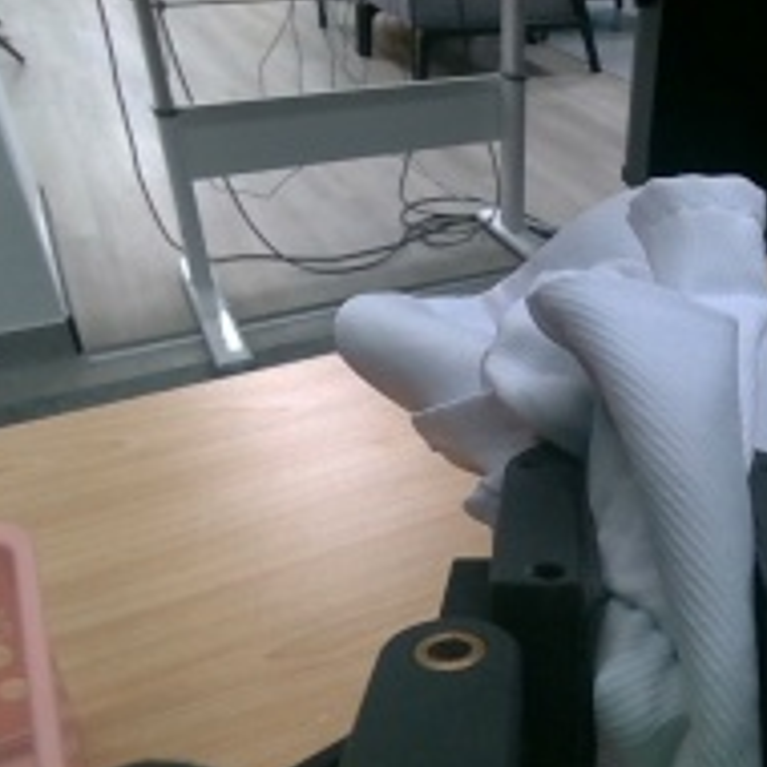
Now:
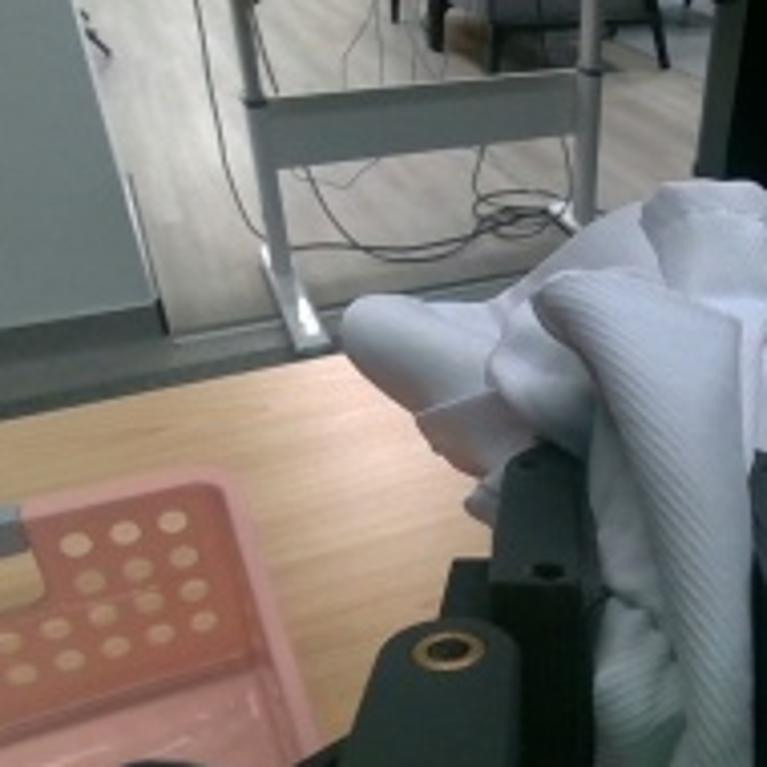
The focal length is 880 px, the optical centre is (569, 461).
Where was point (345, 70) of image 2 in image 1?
[263, 77]
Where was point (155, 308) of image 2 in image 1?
[66, 326]
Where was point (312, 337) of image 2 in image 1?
[234, 352]
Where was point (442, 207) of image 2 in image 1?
[369, 216]
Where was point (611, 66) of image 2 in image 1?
[540, 70]
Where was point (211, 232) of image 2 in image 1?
[129, 245]
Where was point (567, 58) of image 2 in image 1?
[493, 62]
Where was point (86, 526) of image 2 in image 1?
out of view
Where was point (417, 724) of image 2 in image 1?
on the gripper
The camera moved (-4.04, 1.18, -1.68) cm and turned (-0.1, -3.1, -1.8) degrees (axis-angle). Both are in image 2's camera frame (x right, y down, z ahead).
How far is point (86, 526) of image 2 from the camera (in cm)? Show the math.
In image 1: out of view, so can't triangulate
Estimated depth: about 28.3 cm
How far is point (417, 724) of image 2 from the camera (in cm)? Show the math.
In image 1: it moves with the camera, so can't triangulate
Estimated depth: about 6.3 cm
